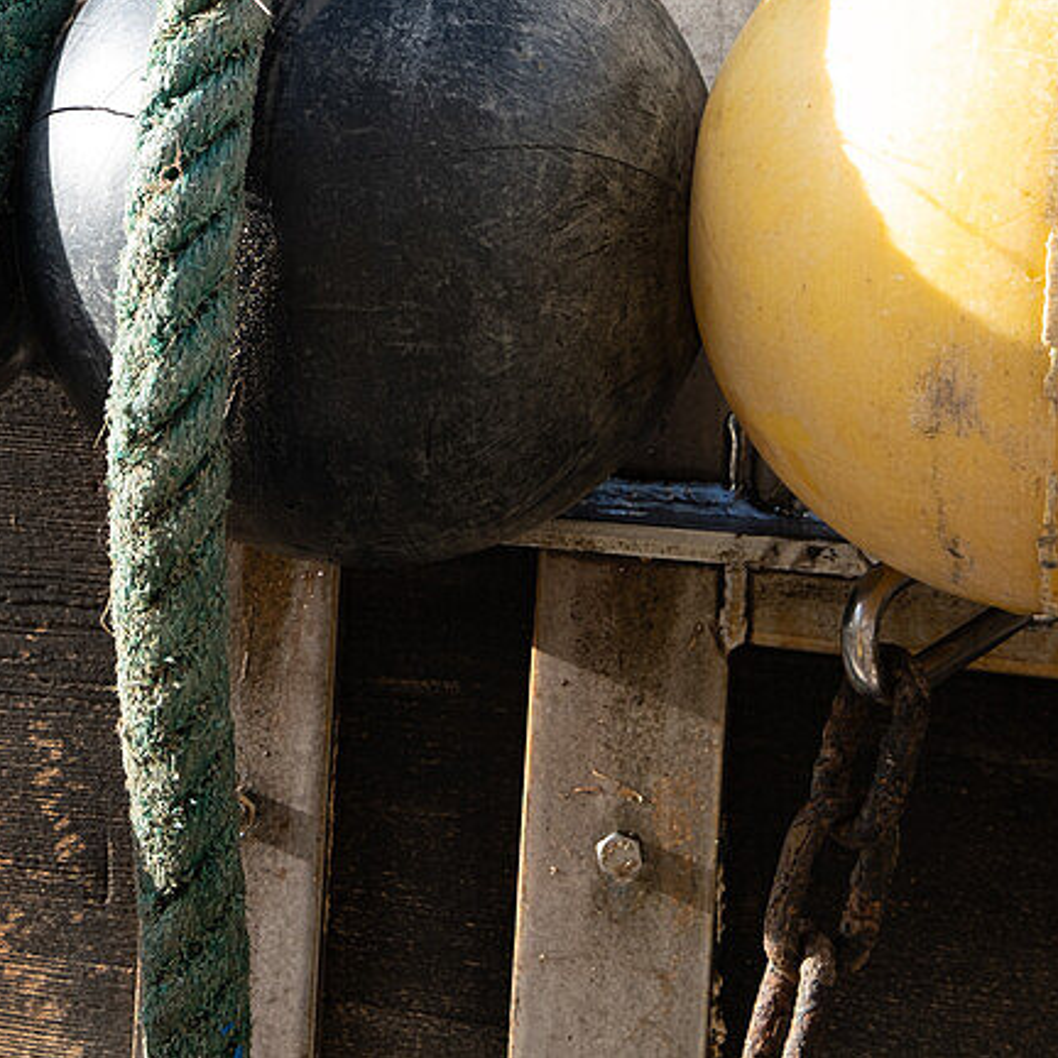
Operator: I'm wondering whether the rusty chain seen at (851, 829) is less wide than 59 millimeters.
A) No B) Yes
Robot: B) Yes
Operator: the depth at the rusty chain seen at (851, 829)?
A) 441 millimeters B) 873 millimeters C) 1729 millimeters D) 3425 millimeters
Robot: B) 873 millimeters
